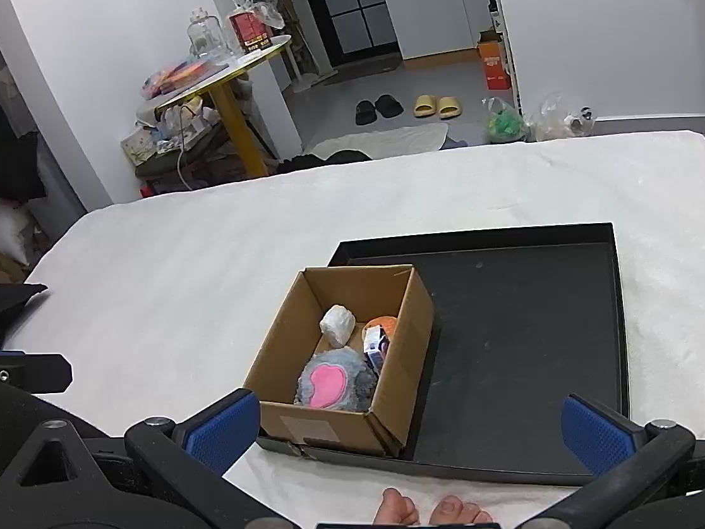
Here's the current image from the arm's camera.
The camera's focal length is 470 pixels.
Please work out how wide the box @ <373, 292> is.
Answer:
Around 17.4 centimeters, I'd say.
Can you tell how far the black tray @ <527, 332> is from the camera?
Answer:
53.1 centimeters or so.
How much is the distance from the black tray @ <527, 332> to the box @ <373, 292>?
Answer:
Close to 18.8 centimeters.
